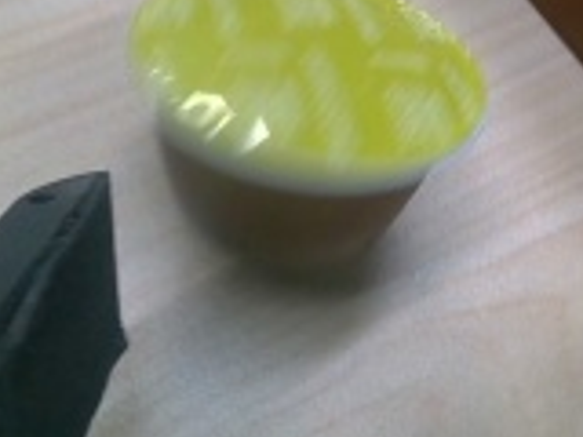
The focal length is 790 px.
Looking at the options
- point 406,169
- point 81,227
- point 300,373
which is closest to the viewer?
point 81,227

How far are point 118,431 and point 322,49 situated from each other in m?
0.067

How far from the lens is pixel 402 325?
0.453 ft

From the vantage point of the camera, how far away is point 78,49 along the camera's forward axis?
5.91 inches

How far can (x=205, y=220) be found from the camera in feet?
0.449

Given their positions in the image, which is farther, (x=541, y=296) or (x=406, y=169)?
(x=541, y=296)

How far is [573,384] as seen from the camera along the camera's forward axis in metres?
0.138

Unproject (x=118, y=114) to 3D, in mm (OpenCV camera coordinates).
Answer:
(-32, -19, 146)

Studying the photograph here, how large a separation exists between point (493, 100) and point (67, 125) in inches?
3.27

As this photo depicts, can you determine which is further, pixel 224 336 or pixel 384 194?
pixel 224 336

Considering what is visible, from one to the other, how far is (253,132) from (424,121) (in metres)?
0.026

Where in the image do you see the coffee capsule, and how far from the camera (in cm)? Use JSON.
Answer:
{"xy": [304, 111], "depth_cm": 11.5}

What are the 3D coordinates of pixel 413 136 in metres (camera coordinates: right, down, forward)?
(0.016, -0.011, 0.103)

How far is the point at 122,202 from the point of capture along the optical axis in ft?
0.458

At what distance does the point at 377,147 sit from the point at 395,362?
42 mm

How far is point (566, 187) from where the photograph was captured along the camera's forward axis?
6.03 inches

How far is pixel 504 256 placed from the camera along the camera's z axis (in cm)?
14.6

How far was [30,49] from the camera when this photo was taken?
149mm
